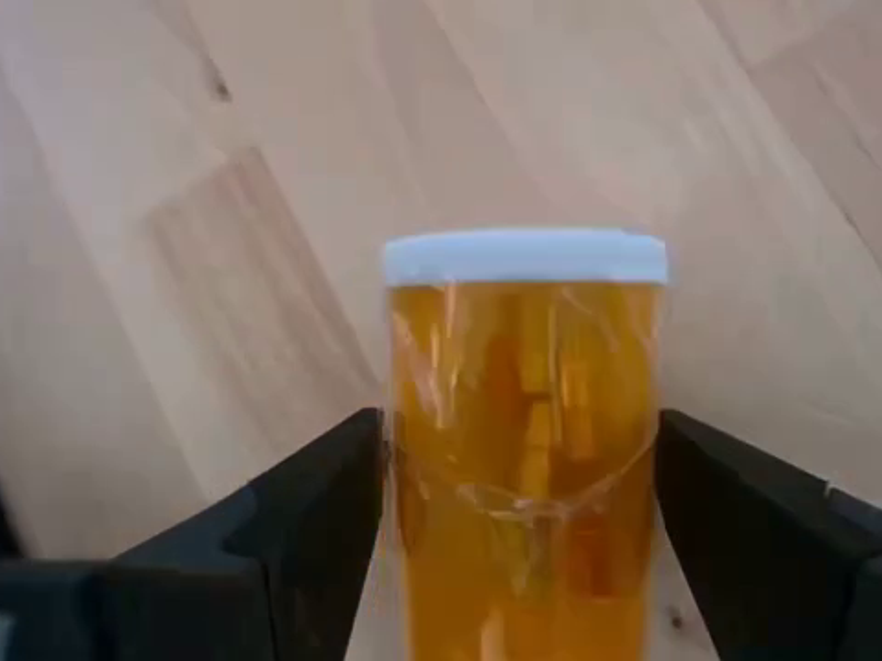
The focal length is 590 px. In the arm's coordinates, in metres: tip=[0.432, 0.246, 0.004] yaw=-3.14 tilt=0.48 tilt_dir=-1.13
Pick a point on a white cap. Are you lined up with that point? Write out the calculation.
White cap: pixel (526, 257)
Spot straight below the gripper: (529, 430)
Gap right in the image: about 0.003 m
Gap up in the image: about 0.027 m
Image right, in the arm's axes = (cos(yaw), sin(yaw)) = (cos(-3.14), sin(-3.14)) = (-1.000, -0.002)
Image up, in the arm's axes = (-sin(yaw), cos(yaw)) = (0.002, -1.000)
Move = gap right * image right + gap up * image up = 0.003 * (-1.000, -0.002) + 0.027 * (0.002, -1.000) = (-0.003, -0.027) m
Goal = tip + move = (0.432, 0.246) + (-0.003, -0.027) = (0.429, 0.219) m
Distance to move = sqrt((-0.003)^2 + (-0.027)^2) = 0.027 m
Lined up (within 0.02 m)? 0.027 >= 0.02, so no
